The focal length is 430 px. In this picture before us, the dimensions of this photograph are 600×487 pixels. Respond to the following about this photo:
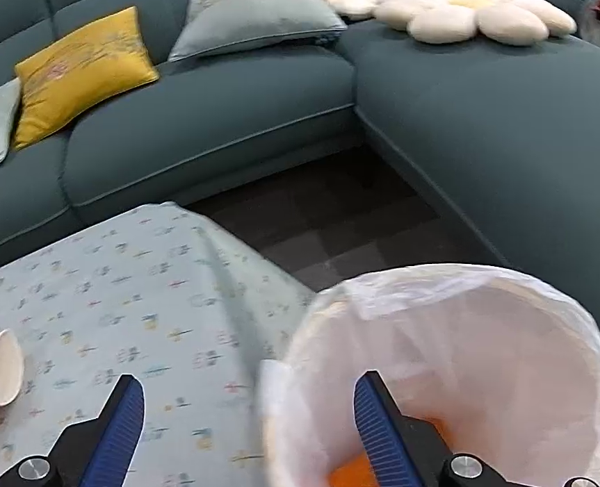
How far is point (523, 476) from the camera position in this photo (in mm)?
316

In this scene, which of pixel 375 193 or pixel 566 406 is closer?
pixel 566 406

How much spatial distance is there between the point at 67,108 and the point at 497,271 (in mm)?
1038

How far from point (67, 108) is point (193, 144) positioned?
39.0cm

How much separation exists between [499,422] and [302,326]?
0.242m

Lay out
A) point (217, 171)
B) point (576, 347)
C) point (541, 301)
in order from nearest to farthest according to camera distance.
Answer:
point (576, 347) < point (541, 301) < point (217, 171)

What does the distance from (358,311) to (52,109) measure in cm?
99.5

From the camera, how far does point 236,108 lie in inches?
35.16

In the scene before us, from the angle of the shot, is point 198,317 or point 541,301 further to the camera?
point 198,317

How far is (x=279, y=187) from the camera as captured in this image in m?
1.271

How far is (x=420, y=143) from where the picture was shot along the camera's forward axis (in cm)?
72.4

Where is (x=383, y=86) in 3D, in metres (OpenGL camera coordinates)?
(0.177, 0.325, -0.843)

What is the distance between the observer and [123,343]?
1.208 ft

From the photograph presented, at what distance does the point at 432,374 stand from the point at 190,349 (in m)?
0.232

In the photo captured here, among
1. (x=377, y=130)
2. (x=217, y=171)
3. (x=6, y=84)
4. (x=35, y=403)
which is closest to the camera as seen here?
(x=35, y=403)

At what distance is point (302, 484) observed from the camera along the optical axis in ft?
0.808

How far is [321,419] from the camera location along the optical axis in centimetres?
34.2

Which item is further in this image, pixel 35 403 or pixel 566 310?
pixel 35 403

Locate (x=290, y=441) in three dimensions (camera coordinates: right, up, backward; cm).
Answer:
(-0.4, -13.0, -26.3)

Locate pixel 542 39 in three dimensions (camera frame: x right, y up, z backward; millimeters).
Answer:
(535, 445, -752)

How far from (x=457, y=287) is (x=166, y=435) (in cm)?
25.5

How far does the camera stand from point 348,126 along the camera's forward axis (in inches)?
38.61

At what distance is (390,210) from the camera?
3.718ft
